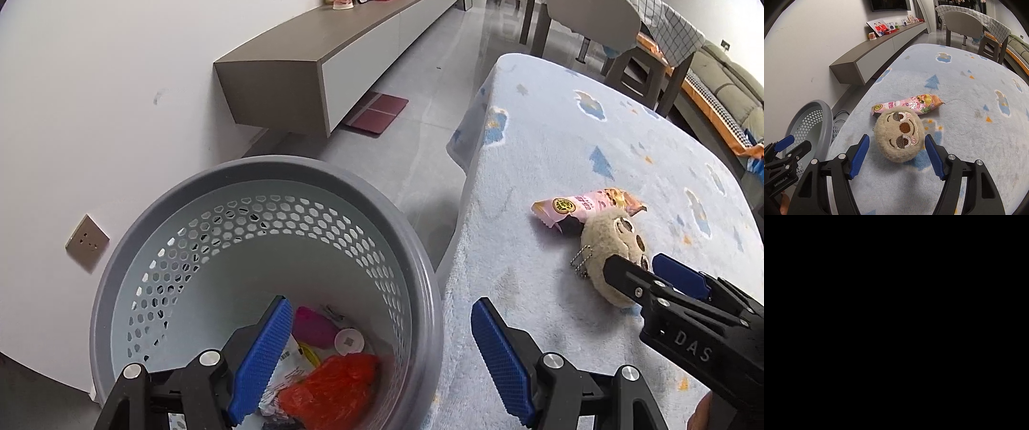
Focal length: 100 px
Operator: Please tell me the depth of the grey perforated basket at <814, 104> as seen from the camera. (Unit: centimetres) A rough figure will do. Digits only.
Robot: 24
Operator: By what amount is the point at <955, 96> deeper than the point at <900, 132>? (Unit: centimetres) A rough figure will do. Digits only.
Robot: 7
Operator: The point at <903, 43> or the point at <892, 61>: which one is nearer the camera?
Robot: point at <903, 43>
